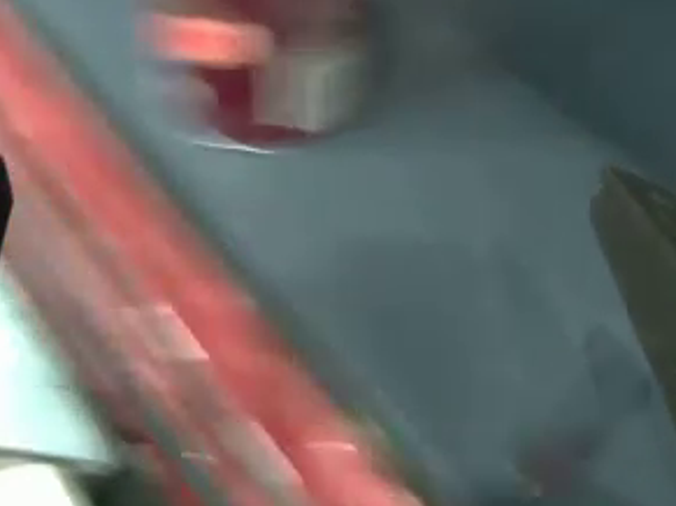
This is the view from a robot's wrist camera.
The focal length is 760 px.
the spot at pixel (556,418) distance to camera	23 centimeters
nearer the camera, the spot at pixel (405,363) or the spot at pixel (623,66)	The spot at pixel (405,363)
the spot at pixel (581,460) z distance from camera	22 centimeters
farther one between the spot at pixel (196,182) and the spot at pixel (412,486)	The spot at pixel (196,182)
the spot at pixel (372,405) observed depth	23 centimeters
